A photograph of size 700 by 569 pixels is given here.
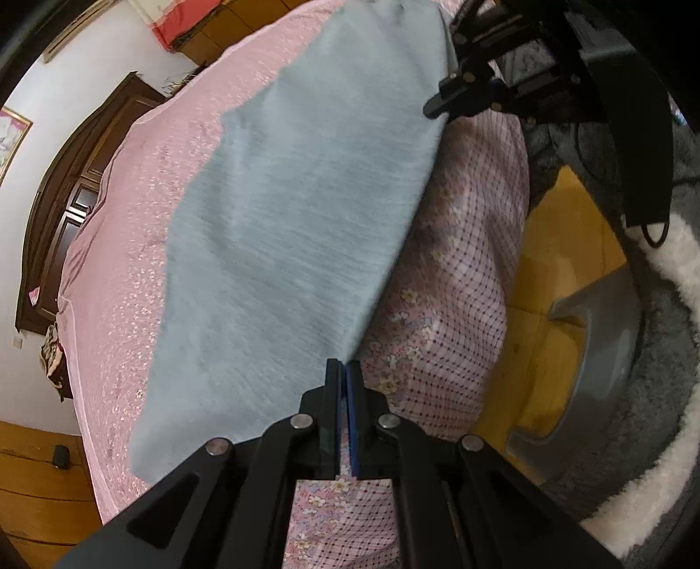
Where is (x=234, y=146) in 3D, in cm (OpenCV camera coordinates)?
(-10.3, -14.9, 21.8)

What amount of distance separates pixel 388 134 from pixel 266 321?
0.498 ft

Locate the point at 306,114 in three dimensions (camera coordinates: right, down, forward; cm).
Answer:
(-2.9, -16.0, 19.2)

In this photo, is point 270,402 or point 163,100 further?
point 163,100

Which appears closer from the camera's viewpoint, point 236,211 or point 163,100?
point 236,211

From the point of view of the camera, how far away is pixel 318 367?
0.462ft

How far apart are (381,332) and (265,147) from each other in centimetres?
18.3

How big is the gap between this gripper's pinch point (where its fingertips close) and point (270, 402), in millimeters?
51

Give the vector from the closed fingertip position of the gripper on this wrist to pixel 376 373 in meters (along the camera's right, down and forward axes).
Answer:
(0.019, 0.003, 0.002)

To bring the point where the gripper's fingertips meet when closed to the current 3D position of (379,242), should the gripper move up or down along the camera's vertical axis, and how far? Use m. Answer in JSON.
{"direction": "up", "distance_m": 0.066}

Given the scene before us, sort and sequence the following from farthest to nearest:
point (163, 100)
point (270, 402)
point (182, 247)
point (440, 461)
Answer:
point (163, 100)
point (182, 247)
point (270, 402)
point (440, 461)

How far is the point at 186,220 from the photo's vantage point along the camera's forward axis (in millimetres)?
210

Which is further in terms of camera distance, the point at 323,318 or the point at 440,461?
the point at 323,318

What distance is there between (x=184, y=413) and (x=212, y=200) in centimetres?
18.0

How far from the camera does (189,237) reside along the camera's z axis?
20.4 centimetres

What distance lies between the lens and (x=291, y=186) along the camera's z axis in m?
0.176

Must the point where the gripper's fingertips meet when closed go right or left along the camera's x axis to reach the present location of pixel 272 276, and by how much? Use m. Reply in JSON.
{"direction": "left", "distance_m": 0.042}

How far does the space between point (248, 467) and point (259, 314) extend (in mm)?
110

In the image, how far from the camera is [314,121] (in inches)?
7.29

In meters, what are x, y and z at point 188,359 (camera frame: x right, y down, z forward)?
(-0.120, 0.048, 0.184)

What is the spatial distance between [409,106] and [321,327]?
17.5 centimetres

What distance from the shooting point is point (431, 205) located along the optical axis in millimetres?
153

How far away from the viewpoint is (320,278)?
15.5 cm

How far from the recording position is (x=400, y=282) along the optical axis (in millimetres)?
142

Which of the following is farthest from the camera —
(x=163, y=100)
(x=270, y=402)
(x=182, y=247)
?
(x=163, y=100)

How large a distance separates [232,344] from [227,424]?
0.183 ft

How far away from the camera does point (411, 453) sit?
2.44 inches
